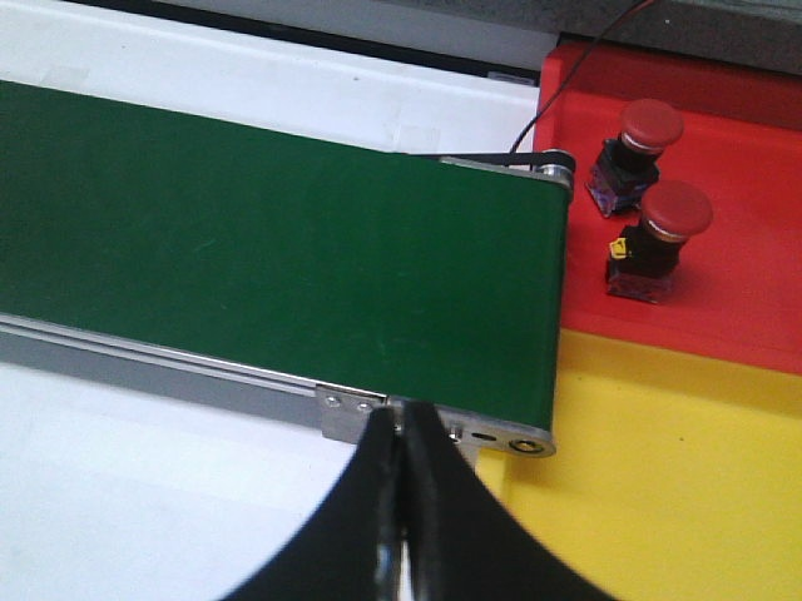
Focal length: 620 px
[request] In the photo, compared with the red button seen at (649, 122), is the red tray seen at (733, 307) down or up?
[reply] down
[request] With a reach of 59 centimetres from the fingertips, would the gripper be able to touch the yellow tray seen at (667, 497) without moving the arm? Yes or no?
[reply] yes
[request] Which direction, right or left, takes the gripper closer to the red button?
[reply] right
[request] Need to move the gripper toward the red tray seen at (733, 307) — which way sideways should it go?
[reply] right
